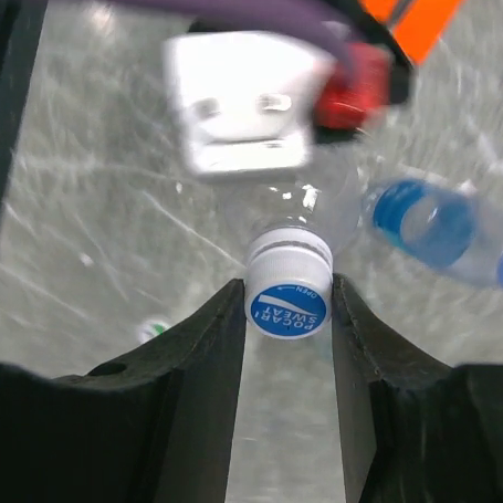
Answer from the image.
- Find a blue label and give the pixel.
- (444,230)
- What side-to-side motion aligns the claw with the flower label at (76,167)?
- This photo doesn't show any flower label.
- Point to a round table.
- I can't spot any round table.
